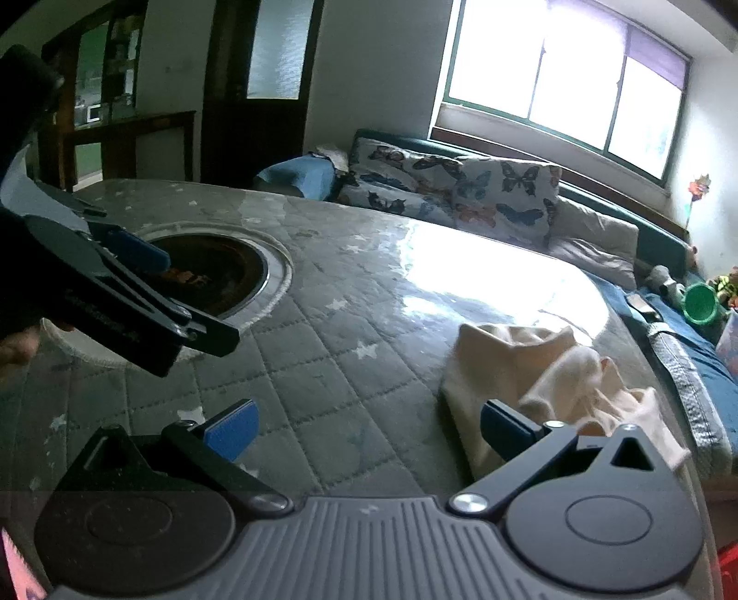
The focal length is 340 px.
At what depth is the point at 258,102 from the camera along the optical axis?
2093mm

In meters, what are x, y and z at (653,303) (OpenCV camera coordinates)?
(1.525, -0.102, 1.386)

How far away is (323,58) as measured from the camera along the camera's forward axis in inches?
65.71

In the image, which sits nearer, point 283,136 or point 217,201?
point 217,201

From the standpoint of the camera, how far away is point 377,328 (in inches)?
12.83

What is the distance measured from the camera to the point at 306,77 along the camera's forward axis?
1765 mm

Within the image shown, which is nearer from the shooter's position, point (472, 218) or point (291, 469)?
point (291, 469)

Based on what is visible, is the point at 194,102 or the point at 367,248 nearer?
the point at 367,248

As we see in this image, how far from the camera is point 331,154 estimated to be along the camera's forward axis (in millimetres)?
1660

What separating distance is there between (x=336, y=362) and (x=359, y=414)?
56 mm

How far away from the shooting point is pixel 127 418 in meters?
0.195

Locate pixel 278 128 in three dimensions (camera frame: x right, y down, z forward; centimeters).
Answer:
(-65.7, -139.8, 214.3)

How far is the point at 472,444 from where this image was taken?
0.210m

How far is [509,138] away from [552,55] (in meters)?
0.882

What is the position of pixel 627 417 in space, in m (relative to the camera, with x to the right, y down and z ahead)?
(0.221, 0.082, 0.225)

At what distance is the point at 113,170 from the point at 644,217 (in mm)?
4375

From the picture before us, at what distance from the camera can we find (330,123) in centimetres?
189.7

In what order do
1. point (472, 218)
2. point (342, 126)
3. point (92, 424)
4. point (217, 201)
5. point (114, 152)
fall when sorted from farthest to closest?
point (114, 152)
point (342, 126)
point (472, 218)
point (217, 201)
point (92, 424)

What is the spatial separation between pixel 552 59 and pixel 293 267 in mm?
2879

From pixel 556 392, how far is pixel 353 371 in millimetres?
156

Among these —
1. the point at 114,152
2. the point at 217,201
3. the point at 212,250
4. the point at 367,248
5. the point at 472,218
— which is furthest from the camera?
the point at 114,152

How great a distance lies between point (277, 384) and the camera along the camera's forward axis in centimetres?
25.0

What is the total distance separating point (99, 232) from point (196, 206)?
0.424 meters
